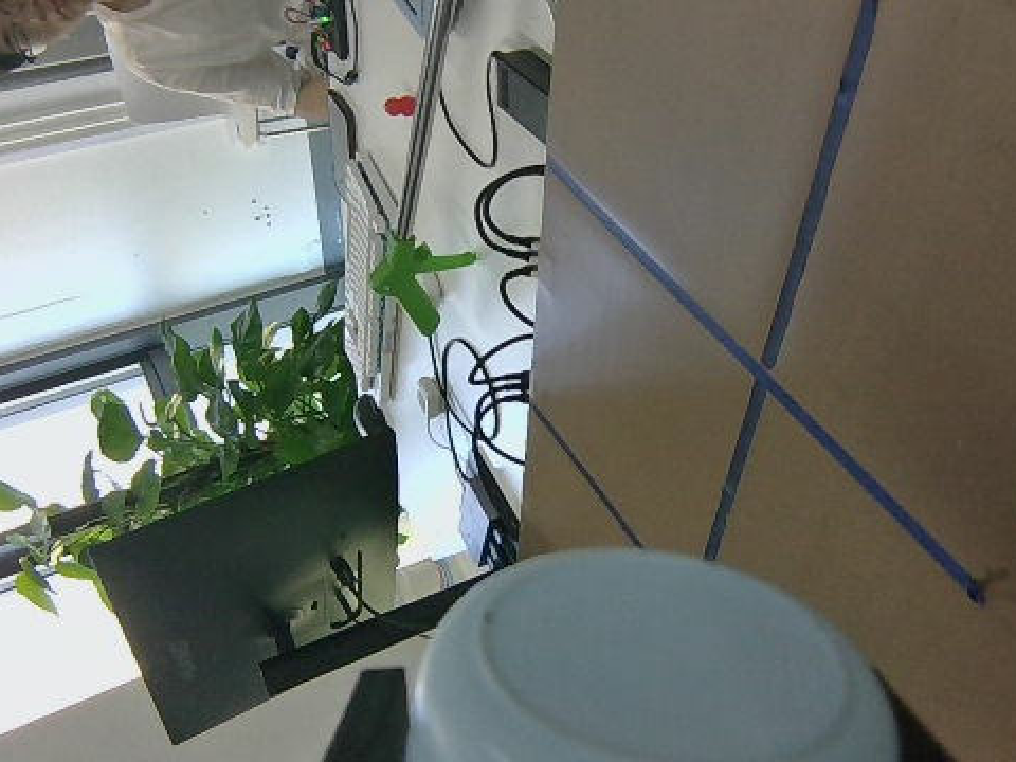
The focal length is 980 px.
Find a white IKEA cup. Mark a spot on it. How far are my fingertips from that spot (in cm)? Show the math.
Where the fingertips would meet: pixel (615, 718), depth ≈ 16.0 cm
White IKEA cup: pixel (619, 705), depth ≈ 11.2 cm
Forward = object depth - fingertip depth = 11.2 - 16.0 = -4.8 cm
Right of the fingertips ≈ -0.3 cm
Down from the fingertips ≈ -1.9 cm
Total distance = √(forward² + right² + down²) = √((-4.8)² + (-0.3)² + (-1.9)²) = 5.2 cm
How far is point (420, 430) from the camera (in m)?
1.452
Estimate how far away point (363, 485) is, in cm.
107.5
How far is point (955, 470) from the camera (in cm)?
44.0
